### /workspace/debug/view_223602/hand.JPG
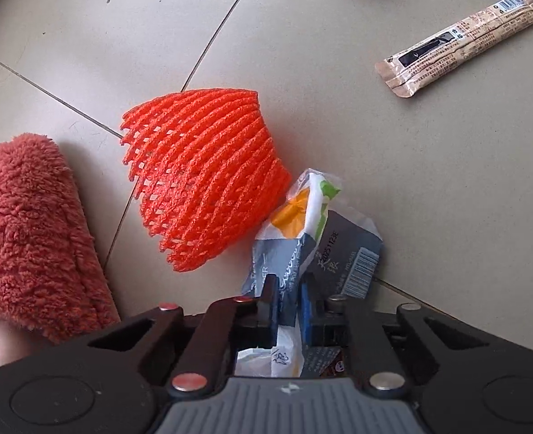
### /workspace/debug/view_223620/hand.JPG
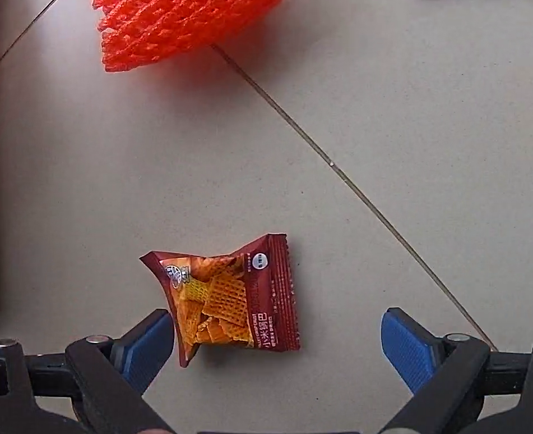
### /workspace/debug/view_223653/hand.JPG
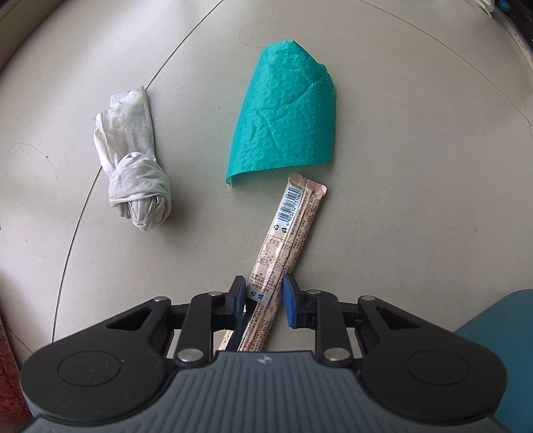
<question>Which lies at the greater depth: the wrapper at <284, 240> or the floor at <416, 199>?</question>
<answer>the floor</answer>
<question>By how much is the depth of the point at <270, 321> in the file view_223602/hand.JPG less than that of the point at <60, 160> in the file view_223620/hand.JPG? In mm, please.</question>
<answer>108 mm</answer>
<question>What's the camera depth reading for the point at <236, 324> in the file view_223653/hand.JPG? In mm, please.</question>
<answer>100 mm</answer>
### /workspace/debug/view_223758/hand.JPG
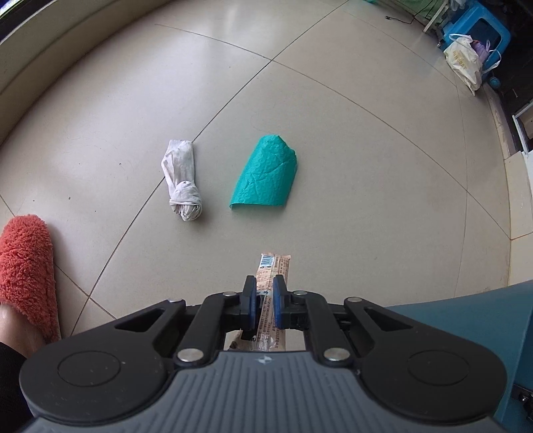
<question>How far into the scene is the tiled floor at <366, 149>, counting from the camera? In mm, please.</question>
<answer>477 mm</answer>
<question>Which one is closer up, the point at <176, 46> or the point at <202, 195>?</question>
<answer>the point at <202, 195></answer>
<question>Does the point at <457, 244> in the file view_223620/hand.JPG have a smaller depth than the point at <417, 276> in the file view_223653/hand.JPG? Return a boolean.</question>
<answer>false</answer>
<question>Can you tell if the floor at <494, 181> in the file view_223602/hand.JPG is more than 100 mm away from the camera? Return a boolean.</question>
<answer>true</answer>
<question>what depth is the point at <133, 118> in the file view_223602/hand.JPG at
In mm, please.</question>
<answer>186 mm</answer>
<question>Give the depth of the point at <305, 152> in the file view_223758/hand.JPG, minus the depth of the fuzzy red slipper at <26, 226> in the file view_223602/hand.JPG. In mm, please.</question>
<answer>255 mm</answer>
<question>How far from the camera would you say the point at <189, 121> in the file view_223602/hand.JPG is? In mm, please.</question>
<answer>175 mm</answer>
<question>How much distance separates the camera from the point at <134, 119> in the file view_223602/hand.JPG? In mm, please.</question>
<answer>186 mm</answer>
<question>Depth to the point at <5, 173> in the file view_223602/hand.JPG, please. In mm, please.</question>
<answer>196 mm</answer>
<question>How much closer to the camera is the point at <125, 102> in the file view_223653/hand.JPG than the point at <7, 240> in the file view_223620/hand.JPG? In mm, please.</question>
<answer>30 mm</answer>
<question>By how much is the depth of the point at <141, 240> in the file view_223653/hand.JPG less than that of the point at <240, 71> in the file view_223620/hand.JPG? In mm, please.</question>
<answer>28 mm</answer>
